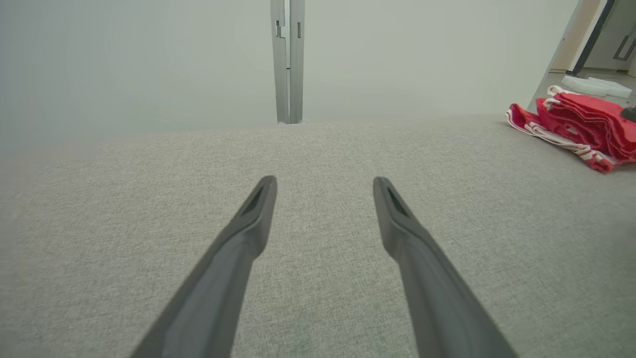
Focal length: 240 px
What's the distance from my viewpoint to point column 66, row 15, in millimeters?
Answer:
Close to 468 millimeters.
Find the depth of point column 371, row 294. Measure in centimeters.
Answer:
I'd say 17.1 centimeters.
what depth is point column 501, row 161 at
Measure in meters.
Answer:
About 0.329 meters.
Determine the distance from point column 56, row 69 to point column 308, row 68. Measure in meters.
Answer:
They're about 0.589 meters apart.
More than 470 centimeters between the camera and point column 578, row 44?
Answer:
no
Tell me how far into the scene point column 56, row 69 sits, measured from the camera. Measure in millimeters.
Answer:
Roughly 515 millimeters from the viewpoint.
